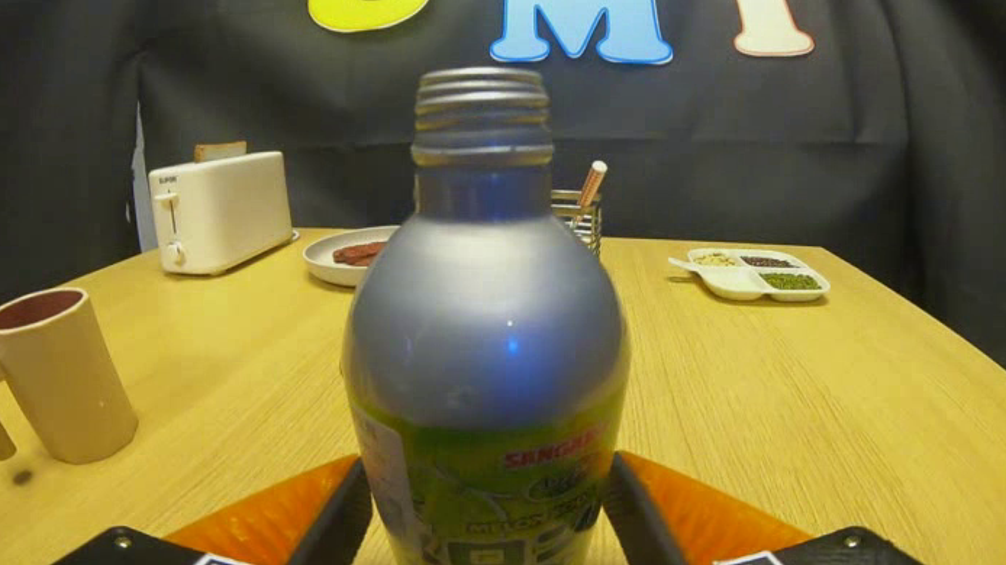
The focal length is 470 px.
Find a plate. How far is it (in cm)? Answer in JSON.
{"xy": [338, 274], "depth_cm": 48.5}
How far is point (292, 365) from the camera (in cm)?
31.9
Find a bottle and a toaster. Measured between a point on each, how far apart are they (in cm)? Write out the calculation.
Bottle: pixel (486, 349), depth ≈ 8.4 cm
Toaster: pixel (222, 197), depth ≈ 54.5 cm
Difference in the image plane ≈ 38.0 cm
Depth difference = 54.5 - 8.4 = 46.1 cm
Straight-line distance = sqrt(difference in the image plane^2 + depth difference^2) = sqrt(38.0^2 + 46.1^2) = 59.7 cm
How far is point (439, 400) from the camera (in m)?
0.084
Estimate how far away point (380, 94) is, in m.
0.831
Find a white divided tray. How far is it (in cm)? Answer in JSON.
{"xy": [731, 281], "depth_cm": 45.5}
